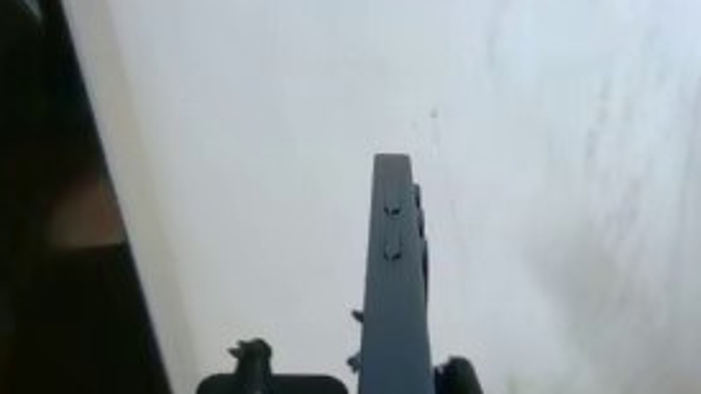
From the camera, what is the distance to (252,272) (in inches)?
17.72

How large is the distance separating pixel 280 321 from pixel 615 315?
8.03 inches

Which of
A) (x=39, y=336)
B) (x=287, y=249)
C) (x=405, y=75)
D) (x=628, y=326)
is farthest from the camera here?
(x=39, y=336)

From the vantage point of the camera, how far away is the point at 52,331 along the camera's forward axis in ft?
3.82

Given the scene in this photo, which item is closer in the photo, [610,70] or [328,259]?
[610,70]

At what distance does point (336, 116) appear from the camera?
0.40m

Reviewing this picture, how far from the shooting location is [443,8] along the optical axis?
1.219ft

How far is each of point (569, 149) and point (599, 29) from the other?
2.56 inches

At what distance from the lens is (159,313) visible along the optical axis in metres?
0.46

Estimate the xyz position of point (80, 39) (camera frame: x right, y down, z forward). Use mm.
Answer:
(-112, -65, 367)

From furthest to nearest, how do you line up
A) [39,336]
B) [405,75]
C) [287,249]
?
[39,336] → [287,249] → [405,75]

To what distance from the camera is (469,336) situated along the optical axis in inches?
19.42

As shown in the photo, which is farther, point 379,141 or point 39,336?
point 39,336

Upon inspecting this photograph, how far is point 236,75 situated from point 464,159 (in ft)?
0.39

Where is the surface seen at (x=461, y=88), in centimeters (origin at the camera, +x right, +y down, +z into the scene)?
(5.3, -5.0, 39.5)

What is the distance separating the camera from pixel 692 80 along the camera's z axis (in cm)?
40.2

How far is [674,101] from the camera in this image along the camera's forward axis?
1.339 feet

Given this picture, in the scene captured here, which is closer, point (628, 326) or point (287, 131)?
point (287, 131)

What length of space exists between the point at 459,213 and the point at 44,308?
2.930 feet

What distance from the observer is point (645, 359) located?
0.52m

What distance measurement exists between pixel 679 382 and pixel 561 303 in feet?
0.42

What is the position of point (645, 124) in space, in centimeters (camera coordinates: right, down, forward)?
(15.0, -3.7, 41.5)

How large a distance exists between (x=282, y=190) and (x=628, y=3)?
18.5 centimetres
